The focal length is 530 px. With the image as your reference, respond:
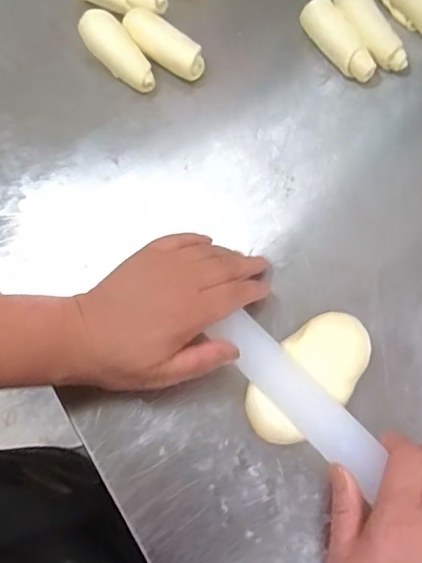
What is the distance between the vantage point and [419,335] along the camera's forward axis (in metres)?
0.410

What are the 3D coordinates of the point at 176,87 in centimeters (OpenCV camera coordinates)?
(-3.4, -18.6, 49.4)

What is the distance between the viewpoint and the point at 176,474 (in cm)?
39.0

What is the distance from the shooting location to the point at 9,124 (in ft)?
1.643

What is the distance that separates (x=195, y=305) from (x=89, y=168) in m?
0.187

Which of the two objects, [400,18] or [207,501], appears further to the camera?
[400,18]

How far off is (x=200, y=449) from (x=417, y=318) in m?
0.191

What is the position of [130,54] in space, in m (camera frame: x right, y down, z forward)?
(-0.075, -0.212, 0.479)

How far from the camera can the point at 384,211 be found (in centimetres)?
43.9

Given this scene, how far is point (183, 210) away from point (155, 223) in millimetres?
25

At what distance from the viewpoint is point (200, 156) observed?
467 mm

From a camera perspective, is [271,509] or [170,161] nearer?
[271,509]

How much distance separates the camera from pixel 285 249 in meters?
0.434

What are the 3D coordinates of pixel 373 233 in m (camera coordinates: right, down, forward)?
(0.136, -0.041, 0.435)

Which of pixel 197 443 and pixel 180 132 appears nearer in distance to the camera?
pixel 197 443

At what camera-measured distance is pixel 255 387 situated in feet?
1.264

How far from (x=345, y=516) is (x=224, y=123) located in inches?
12.89

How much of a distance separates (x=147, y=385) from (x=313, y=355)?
0.116m

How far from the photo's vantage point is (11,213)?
46.5 cm

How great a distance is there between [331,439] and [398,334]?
10.3 cm

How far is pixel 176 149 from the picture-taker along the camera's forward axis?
472 millimetres
